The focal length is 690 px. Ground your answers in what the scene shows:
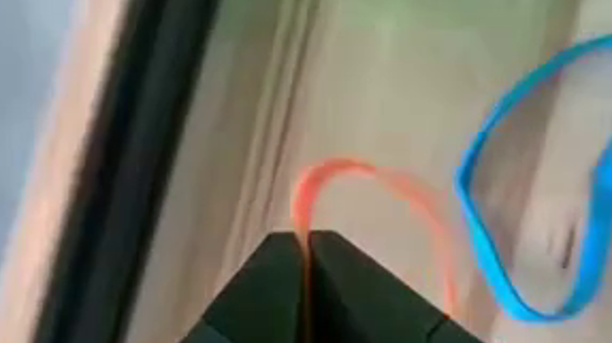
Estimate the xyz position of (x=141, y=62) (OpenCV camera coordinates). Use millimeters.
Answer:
(-45, -30, 186)

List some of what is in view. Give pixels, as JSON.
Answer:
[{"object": "orange rubber band", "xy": [378, 209]}]

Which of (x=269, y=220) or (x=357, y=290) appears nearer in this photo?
(x=357, y=290)

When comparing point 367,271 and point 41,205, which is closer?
point 367,271

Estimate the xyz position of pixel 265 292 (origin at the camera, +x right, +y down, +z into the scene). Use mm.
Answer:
(-5, 14, 81)

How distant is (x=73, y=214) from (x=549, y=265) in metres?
0.125

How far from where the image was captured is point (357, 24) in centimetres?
19.4

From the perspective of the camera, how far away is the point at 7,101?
1.127 meters

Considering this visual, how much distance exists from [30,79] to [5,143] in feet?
0.383

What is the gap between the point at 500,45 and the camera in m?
0.187

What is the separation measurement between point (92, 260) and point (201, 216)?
0.109 ft

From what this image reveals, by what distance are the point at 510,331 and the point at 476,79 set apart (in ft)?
0.215

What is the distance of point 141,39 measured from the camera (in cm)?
18.7

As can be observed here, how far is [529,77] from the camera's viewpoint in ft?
0.608

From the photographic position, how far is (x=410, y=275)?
188 mm

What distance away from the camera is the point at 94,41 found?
7.67 inches

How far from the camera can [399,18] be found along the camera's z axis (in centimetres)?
19.2
